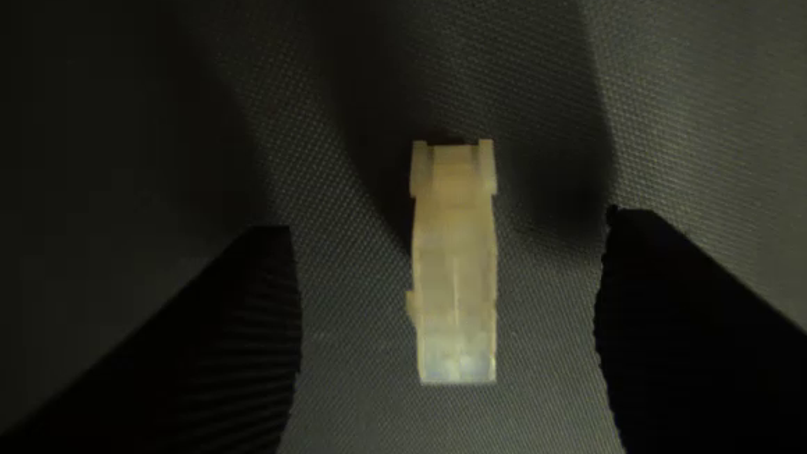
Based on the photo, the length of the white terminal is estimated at 0.035 metres.
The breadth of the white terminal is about 0.012 metres.
